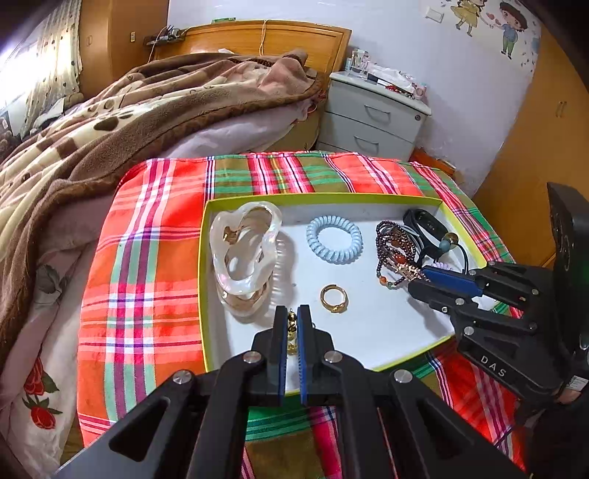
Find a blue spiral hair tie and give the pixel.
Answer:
[334, 239]

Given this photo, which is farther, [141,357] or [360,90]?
[360,90]

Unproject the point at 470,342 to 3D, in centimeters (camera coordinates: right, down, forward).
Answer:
(10.8, 5.4, 9.7)

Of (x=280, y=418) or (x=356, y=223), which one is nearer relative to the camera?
(x=280, y=418)

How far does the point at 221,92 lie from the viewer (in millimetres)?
427

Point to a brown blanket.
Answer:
(110, 121)

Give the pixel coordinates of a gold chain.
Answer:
[292, 333]

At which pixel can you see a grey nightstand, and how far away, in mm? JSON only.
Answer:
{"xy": [371, 121], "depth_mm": 722}

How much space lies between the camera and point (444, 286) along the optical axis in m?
0.142

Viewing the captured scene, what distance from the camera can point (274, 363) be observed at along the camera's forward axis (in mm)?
78

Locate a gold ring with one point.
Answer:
(333,298)

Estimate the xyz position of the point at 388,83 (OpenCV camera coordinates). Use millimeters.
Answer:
(409, -717, 689)

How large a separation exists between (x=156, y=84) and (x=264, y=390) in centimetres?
106.9

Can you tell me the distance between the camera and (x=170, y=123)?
346 mm

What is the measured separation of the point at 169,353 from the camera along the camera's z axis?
0.127m

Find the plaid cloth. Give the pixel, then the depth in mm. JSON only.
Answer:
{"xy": [147, 258], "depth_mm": 165}

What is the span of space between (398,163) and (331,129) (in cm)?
58.3

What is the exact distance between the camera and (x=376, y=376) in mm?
73

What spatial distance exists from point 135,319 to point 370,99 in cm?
90.6

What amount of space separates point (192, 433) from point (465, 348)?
150 mm

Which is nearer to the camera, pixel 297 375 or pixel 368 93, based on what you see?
pixel 297 375

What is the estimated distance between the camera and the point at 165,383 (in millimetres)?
61

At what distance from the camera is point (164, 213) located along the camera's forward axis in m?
0.192
